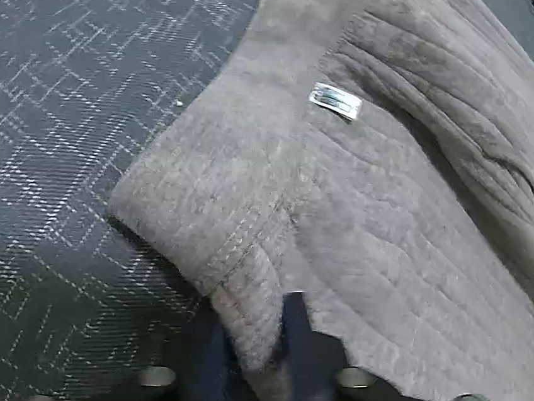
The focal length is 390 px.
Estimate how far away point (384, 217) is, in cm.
14.2
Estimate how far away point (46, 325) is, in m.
0.10
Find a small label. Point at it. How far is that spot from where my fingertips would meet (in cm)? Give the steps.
Where the fingertips would meet: at (251, 298), depth ≈ 13.1 cm
Small label: at (337, 101), depth ≈ 14.6 cm
Ahead = object depth - fingertip depth = 14.6 - 13.1 = 1.5 cm
Right of the fingertips ≈ 3.3 cm
Down from the fingertips ≈ -7.2 cm
Distance = √(ahead² + right² + down²) = √(1.5² + 3.3² + (-7.2)²) = 8.1 cm
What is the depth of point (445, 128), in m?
0.17
